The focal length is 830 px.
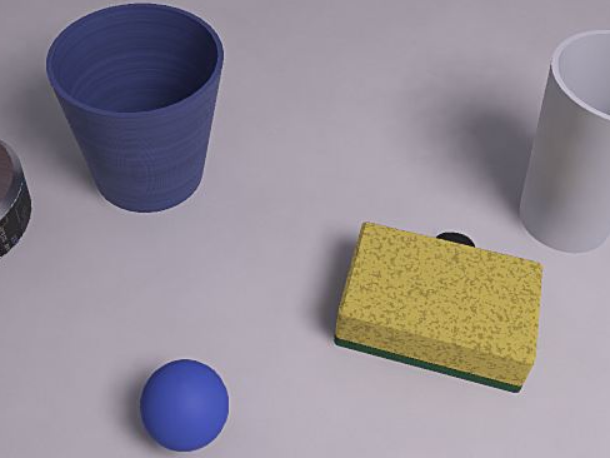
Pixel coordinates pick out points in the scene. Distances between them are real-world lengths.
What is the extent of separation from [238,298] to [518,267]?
142 mm

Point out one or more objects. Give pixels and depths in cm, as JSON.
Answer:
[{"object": "sponge", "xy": [441, 307], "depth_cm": 40.1}, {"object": "cup", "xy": [600, 148], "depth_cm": 39.5}]

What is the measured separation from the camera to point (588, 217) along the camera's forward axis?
1.434ft

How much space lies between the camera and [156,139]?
0.41 m

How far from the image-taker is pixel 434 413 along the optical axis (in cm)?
40.0

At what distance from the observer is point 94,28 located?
44.1 cm

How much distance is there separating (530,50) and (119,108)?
0.943 ft

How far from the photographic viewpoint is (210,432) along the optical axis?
36.1cm

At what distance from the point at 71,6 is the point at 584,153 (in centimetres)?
37.4

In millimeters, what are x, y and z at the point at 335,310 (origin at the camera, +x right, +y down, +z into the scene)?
(16, 42, 433)

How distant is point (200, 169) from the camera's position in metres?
0.47

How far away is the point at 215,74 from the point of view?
0.41 meters

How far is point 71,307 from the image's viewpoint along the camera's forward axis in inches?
16.67

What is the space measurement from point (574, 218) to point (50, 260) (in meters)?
0.28

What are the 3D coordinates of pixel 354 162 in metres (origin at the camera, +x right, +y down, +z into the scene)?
(0.030, -0.040, 0.500)
